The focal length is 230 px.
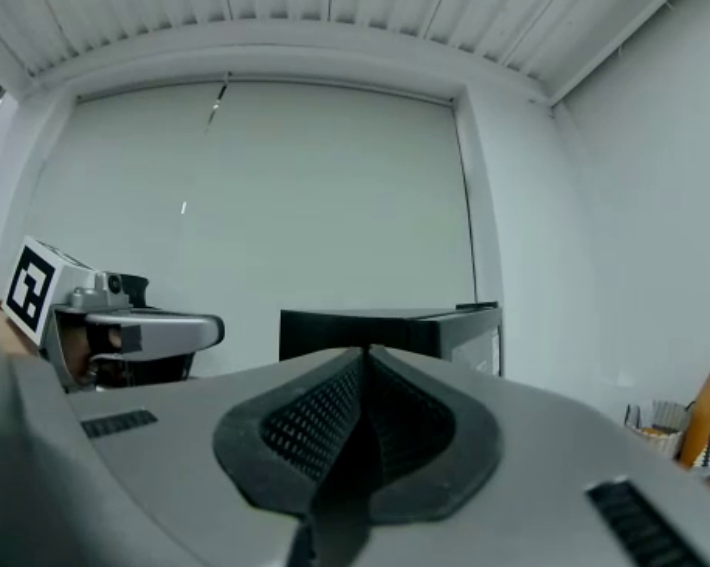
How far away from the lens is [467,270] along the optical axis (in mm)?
1351

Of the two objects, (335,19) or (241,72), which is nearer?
(335,19)

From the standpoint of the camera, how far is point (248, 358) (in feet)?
3.833

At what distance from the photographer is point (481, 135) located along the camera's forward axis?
119.9 centimetres

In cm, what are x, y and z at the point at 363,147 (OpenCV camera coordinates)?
(4.6, -85.4, 132.0)

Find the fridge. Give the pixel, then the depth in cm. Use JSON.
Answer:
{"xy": [394, 332], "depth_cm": 33.3}

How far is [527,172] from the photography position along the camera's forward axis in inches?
48.37

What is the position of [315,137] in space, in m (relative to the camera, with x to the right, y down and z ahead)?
(-0.265, -0.911, 1.285)

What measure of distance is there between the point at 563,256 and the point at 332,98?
193.5 centimetres

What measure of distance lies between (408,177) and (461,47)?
4.113ft

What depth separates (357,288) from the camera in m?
1.261

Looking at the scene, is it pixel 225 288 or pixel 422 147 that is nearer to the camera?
pixel 225 288

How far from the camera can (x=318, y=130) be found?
1.290 meters

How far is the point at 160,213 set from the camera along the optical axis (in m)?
1.149

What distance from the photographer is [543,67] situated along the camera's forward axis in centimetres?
109.3

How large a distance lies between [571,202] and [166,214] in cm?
275.6

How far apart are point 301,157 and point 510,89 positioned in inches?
71.85

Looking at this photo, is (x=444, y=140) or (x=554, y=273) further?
(x=444, y=140)
